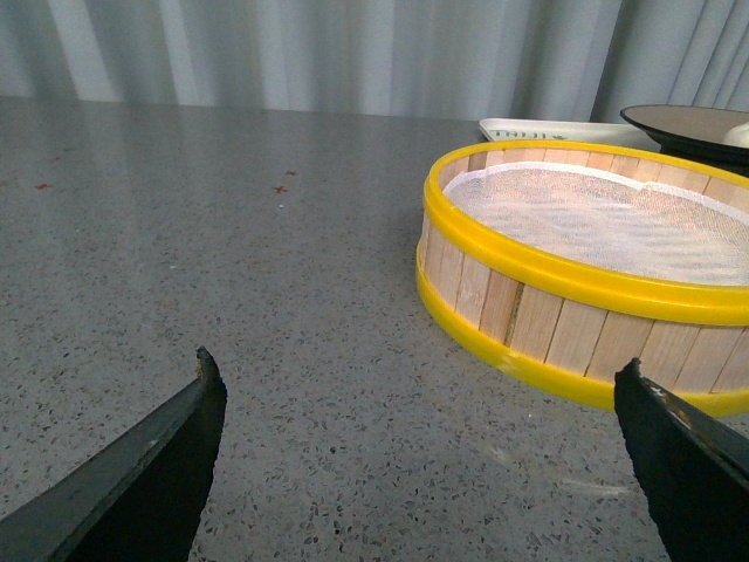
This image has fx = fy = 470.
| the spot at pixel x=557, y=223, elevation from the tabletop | 29 millimeters |
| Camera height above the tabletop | 153 millimeters |
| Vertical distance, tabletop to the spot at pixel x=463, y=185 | 44 millimeters |
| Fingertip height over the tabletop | 82 millimeters |
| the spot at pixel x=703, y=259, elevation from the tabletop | 29 millimeters |
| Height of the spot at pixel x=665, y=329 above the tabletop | 48 millimeters |
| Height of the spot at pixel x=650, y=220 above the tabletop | 29 millimeters |
